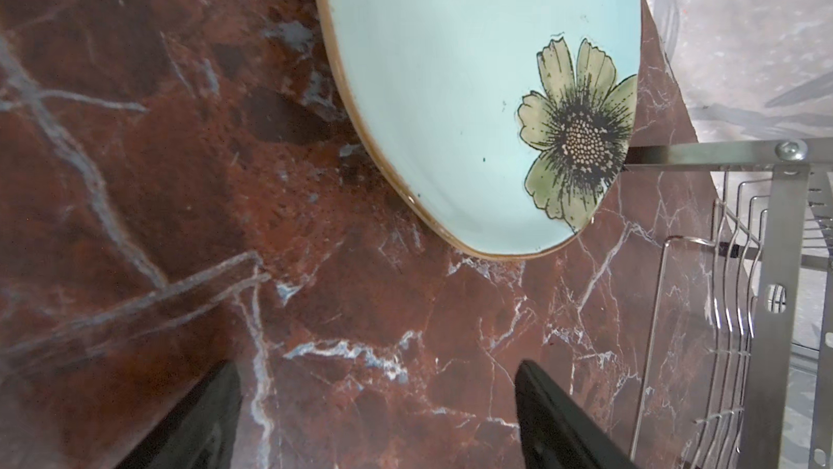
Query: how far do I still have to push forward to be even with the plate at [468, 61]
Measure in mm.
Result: 91
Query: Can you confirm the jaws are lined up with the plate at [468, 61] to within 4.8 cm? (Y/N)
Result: N.
